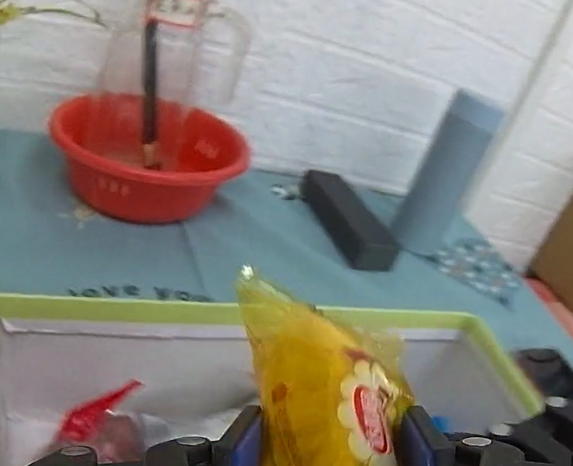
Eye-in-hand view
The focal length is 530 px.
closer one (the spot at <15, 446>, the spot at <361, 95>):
The spot at <15, 446>
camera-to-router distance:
Not in view
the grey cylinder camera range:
540mm
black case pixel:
<351, 220>
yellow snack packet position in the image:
<330, 410>
